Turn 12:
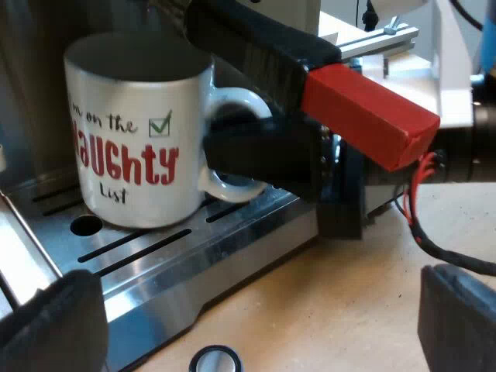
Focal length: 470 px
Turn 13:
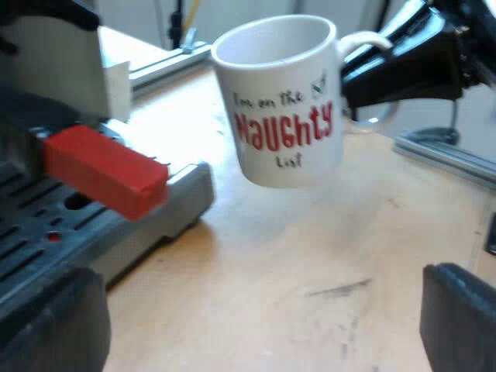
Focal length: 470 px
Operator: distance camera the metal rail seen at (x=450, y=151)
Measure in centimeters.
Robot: 60.1 cm
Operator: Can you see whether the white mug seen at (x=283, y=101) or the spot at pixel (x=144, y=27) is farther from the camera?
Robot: The spot at pixel (x=144, y=27)
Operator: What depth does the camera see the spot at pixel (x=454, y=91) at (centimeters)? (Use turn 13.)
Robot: 30.2 cm
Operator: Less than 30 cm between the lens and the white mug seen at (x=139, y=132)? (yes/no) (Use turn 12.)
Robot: Yes
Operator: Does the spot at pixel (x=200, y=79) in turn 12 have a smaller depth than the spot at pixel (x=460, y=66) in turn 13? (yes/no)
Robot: Yes
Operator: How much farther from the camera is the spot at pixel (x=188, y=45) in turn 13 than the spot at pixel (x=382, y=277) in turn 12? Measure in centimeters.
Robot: 35.4 cm
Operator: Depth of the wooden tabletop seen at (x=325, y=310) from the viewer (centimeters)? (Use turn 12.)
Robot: 32.8 cm
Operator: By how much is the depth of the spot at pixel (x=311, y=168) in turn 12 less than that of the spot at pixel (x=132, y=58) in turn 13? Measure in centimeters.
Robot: 49.4 cm
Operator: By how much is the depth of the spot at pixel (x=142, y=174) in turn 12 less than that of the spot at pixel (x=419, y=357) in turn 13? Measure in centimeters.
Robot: 9.8 cm
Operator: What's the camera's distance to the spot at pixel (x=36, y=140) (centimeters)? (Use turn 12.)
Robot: 29.5 cm
